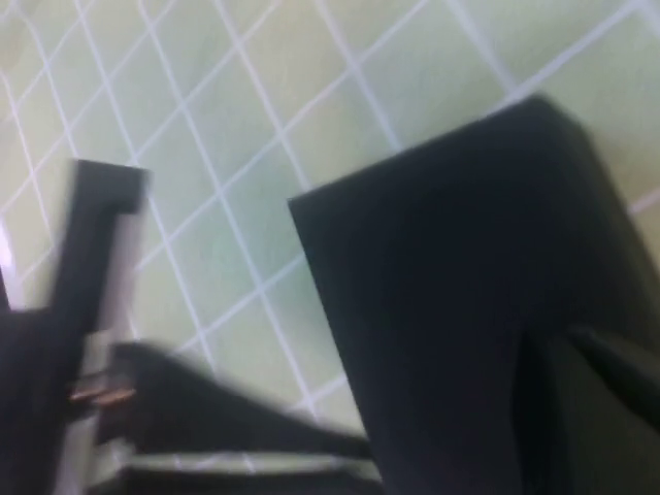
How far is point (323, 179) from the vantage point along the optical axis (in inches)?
9.59

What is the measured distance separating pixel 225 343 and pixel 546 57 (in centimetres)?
16.8

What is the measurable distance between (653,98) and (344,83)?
0.108 metres

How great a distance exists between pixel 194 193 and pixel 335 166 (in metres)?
0.081

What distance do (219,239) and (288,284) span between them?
0.045m

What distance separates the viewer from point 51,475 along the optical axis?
0.138m

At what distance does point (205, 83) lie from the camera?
28.8 centimetres

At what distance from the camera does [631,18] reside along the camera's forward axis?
0.179m

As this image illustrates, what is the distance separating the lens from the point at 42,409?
5.65 inches

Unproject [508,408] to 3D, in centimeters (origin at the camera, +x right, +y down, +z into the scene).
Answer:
(3.9, 3.2, 13.6)

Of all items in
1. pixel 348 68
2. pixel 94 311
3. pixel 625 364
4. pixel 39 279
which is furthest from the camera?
pixel 39 279

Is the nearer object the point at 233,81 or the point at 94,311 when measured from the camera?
the point at 94,311

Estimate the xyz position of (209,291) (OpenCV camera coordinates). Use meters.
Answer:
(-0.053, 0.014, 0.279)

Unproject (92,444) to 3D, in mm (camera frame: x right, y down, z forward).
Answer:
(-58, 45, 155)

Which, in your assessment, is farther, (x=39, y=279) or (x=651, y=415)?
(x=39, y=279)

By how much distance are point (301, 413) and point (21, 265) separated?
23.1 centimetres

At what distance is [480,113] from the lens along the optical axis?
0.205 meters

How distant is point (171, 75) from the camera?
30.3 cm

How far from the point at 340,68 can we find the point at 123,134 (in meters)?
0.139

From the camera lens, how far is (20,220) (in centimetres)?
38.6

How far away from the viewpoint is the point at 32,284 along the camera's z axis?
0.373m

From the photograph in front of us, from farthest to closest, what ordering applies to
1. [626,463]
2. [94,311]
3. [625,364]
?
[94,311] > [625,364] > [626,463]

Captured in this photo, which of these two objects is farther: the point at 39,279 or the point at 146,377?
the point at 39,279
